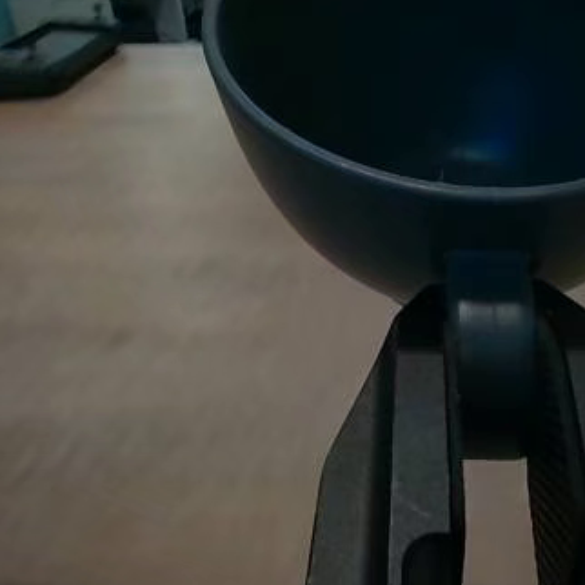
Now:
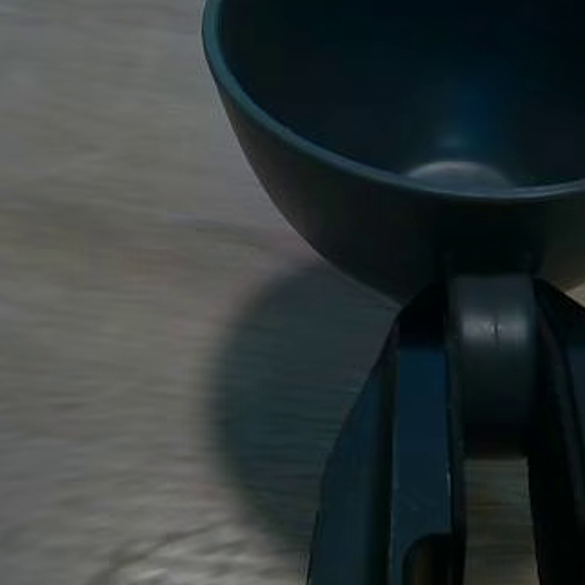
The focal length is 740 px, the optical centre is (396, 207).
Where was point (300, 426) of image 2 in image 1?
hidden
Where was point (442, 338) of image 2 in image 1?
on the gripper
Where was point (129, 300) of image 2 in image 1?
hidden
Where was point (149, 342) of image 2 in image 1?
hidden
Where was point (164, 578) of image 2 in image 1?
hidden
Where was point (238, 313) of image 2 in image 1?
hidden
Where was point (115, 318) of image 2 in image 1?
hidden
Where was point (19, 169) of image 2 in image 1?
hidden
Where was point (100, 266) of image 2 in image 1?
hidden
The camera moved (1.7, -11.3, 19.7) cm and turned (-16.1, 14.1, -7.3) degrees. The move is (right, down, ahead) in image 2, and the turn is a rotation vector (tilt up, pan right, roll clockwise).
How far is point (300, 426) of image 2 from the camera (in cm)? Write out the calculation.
Match in image 1: hidden, so can't triangulate
Depth ≈ 17.9 cm
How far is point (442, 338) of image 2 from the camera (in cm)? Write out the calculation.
Match in image 1: it moves with the camera, so can't triangulate
Depth ≈ 8.6 cm
